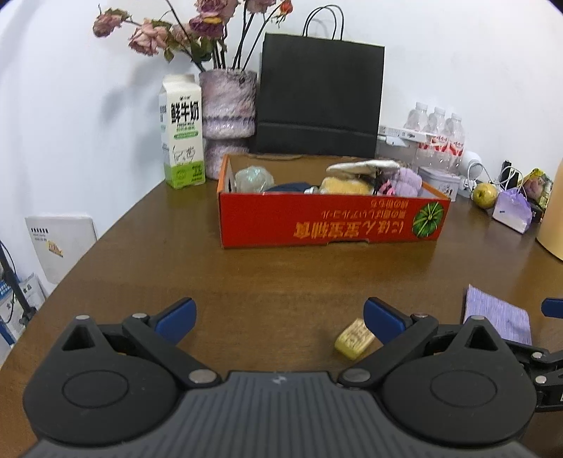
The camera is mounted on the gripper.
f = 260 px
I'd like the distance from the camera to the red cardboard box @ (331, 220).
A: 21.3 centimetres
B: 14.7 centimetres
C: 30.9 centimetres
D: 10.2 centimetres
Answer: C
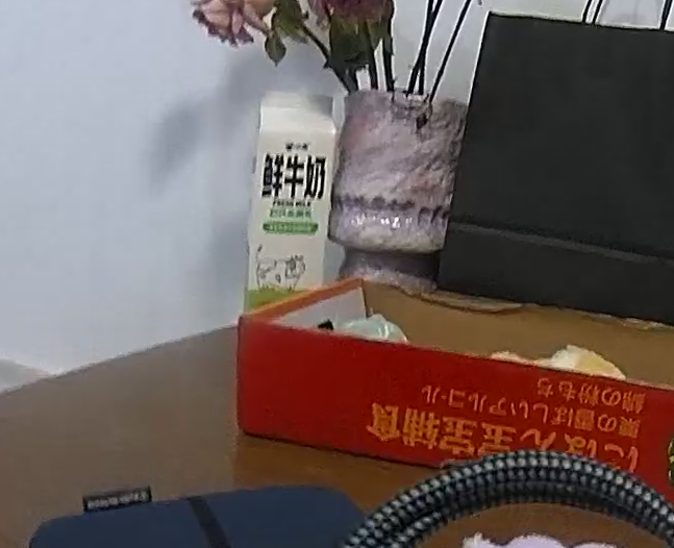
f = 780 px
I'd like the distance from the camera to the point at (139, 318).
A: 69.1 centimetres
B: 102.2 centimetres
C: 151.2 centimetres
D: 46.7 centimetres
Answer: B
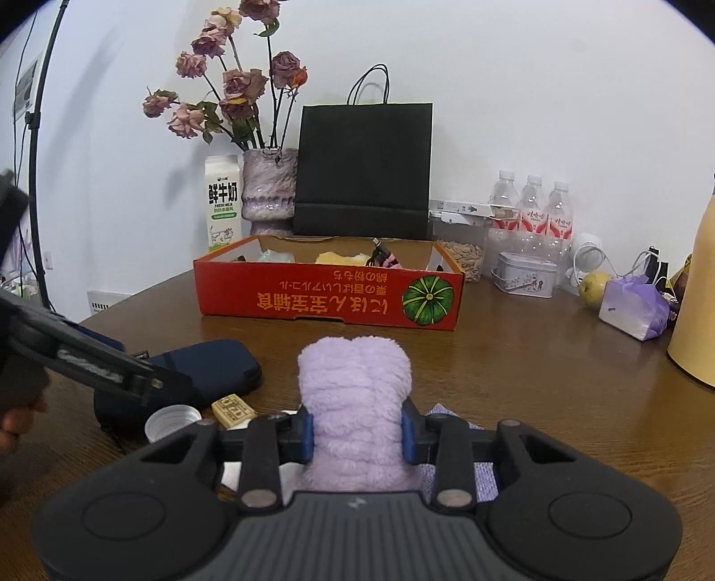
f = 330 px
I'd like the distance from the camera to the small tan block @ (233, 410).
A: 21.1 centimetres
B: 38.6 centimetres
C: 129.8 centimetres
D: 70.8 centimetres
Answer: A
